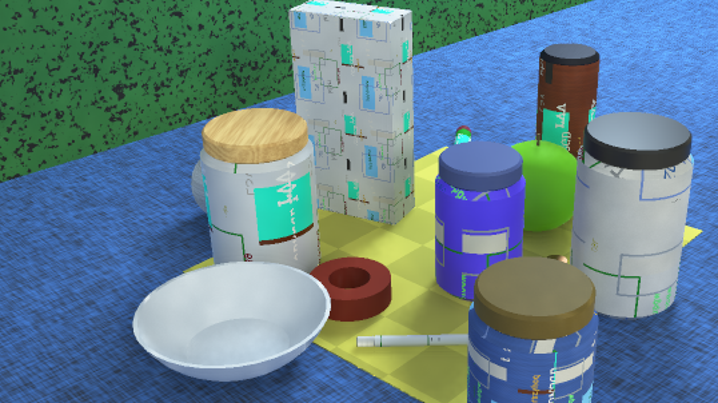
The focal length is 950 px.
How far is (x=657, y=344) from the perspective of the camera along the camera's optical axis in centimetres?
66.6

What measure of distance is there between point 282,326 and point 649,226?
0.893ft

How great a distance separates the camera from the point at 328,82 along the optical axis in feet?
2.67

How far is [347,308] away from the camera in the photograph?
0.70 m

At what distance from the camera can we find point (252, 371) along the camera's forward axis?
24.32 inches

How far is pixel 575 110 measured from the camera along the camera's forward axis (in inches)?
32.89

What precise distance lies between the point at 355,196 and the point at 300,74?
11.7 cm

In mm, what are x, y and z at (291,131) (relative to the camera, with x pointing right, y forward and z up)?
(-50, 721, 52)

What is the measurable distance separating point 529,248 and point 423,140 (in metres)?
0.25

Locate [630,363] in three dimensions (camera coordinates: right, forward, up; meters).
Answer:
(0.188, 0.648, -0.112)

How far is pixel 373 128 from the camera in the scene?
0.81 meters

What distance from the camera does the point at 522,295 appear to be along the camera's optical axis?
504 millimetres

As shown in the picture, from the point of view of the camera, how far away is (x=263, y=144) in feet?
2.30

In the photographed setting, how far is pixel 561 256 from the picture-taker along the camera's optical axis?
777 millimetres

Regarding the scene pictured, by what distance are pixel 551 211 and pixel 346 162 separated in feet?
0.60

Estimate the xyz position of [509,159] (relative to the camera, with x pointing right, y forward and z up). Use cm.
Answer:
(11.0, 69.5, 3.1)
